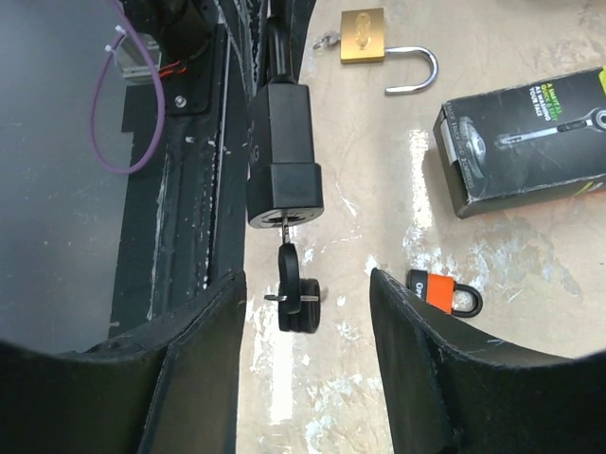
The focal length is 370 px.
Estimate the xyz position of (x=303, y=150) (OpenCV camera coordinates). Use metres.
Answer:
(-0.002, -0.029, 0.133)

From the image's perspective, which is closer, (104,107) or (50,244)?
(50,244)

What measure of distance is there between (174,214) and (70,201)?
14.2cm

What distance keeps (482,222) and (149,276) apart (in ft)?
1.20

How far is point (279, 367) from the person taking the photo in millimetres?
383

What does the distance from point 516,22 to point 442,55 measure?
0.09m

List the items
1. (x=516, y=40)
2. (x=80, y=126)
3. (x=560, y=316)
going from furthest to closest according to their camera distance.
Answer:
(x=80, y=126) → (x=516, y=40) → (x=560, y=316)

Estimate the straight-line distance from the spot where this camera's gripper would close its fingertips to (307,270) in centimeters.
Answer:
25.1

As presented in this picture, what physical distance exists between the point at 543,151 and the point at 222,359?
1.038 feet

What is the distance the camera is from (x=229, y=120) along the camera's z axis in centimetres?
45.4

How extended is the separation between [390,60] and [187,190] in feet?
0.93

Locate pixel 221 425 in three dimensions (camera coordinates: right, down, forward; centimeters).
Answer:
(-2.7, 5.7, 11.0)

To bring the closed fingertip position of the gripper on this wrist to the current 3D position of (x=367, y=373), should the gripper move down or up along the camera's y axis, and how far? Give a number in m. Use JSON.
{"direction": "down", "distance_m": 0.121}

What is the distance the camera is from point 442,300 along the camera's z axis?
1.152 feet

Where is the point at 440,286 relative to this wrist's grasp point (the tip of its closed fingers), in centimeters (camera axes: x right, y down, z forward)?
(12.6, 3.3, 20.5)

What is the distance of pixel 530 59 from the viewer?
408 millimetres

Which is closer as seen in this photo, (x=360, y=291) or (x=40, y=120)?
(x=360, y=291)

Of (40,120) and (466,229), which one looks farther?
(40,120)

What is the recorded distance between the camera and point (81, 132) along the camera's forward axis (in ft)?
1.56

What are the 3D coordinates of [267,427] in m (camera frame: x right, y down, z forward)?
(-0.043, 0.196, 0.373)

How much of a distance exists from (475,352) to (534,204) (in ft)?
1.21

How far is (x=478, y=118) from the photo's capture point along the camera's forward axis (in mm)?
325

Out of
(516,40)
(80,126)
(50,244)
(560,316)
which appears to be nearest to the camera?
(560,316)

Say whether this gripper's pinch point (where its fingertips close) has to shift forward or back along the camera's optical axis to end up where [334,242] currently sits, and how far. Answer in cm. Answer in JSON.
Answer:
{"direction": "forward", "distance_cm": 25.2}

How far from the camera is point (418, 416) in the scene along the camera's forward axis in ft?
0.28

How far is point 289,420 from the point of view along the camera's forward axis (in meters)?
0.37

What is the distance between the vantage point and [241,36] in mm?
163
